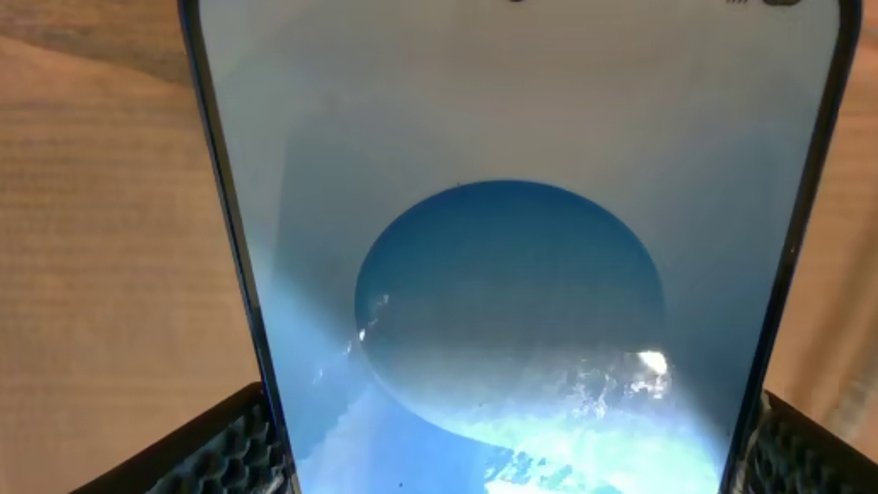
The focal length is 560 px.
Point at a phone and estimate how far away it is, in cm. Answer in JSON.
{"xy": [520, 108], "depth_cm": 6.5}
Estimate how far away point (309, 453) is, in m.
0.088
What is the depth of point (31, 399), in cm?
13.7
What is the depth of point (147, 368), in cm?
13.7
